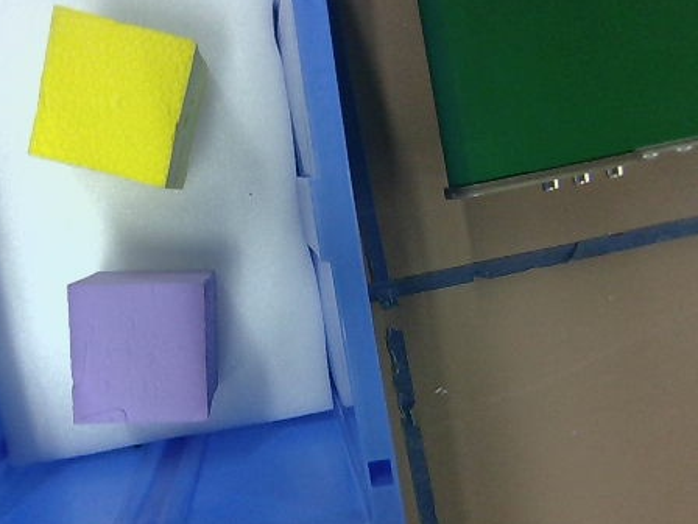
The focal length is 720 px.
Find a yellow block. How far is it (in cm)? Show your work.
Position in the image: (112, 92)
Endpoints: (93, 169), (126, 24)
Size in pixels = sqrt((126 - 93)^2 + (169 - 24)^2) = 149 px
Real size ≈ 6.0 cm
Distance from the camera = focal length * real size / size in pixels = 720 * 6.0 / 149 = 29.0 cm
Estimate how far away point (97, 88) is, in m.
0.296
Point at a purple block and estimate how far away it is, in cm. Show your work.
Position in the image: (142, 345)
Endpoints: (71, 351), (214, 347)
Size in pixels = sqrt((214 - 71)^2 + (351 - 347)^2) = 143 px
Real size ≈ 6.1 cm
Distance from the camera = focal length * real size / size in pixels = 720 * 6.1 / 143 = 30.7 cm
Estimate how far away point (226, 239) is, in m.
0.358
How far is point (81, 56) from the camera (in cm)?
29.5
